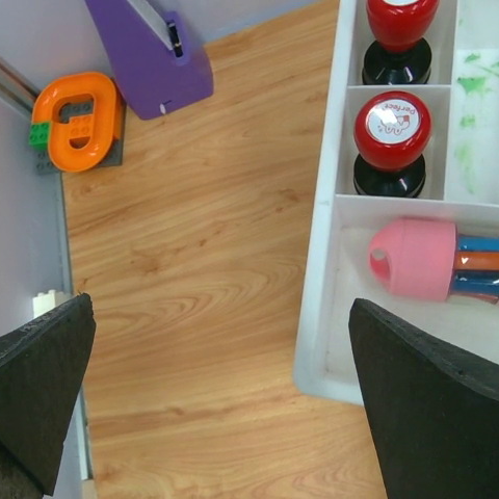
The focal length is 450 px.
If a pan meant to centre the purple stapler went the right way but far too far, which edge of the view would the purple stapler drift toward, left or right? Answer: right
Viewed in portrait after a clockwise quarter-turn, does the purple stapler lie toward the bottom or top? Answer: top
